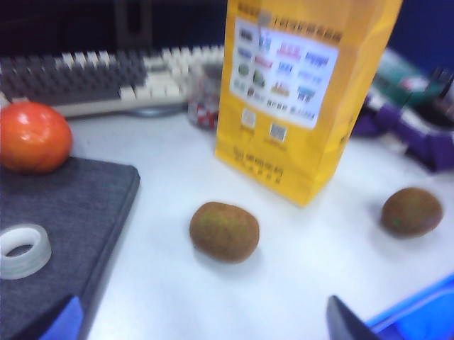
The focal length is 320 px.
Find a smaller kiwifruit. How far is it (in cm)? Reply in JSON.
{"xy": [225, 231], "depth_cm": 29.9}
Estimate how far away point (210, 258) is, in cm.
32.8
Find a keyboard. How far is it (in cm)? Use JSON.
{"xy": [107, 78], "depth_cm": 51.6}
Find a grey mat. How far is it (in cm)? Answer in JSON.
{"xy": [72, 205], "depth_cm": 32.6}
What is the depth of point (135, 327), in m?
0.268
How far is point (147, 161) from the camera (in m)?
0.435
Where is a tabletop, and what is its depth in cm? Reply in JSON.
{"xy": [298, 269], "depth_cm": 33.2}
